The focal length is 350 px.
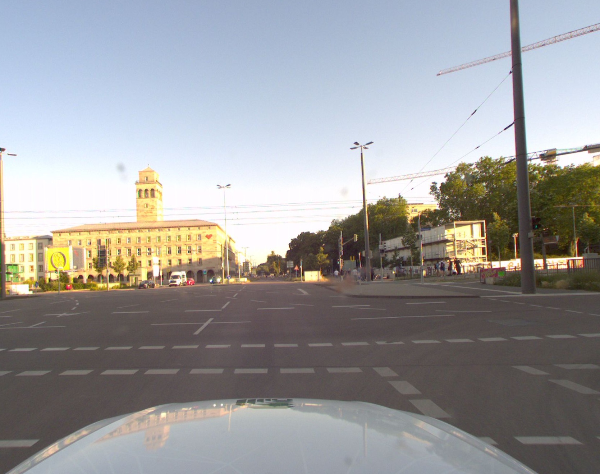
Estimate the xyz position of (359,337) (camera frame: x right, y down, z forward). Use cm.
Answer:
(125, 218, 762)

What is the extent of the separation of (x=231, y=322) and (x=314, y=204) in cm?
1904

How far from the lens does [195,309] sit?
1369cm

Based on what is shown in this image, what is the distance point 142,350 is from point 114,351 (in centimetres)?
53

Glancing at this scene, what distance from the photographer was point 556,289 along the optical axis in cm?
1753

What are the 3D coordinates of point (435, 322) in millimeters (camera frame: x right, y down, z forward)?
(3500, 2240, 9490)

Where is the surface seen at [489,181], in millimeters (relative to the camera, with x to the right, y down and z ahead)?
(36163, -10298, 73812)

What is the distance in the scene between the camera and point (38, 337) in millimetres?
7932

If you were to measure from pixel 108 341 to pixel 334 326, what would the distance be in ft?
18.1

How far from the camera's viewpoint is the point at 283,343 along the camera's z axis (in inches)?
282

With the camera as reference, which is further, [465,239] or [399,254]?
[399,254]

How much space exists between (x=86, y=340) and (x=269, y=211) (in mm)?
23199

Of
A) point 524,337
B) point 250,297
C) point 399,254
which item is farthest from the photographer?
point 399,254

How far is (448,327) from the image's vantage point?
8.62 m

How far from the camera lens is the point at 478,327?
852cm

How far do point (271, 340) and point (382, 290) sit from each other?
12343mm

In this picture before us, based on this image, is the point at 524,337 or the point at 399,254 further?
the point at 399,254

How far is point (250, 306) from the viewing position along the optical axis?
14.2 m

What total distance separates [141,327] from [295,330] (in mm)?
4501

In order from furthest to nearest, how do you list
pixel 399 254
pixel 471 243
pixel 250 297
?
pixel 399 254
pixel 471 243
pixel 250 297

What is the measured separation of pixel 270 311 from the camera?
1262cm

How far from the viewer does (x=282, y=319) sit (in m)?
10.4

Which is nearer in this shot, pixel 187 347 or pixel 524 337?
pixel 187 347
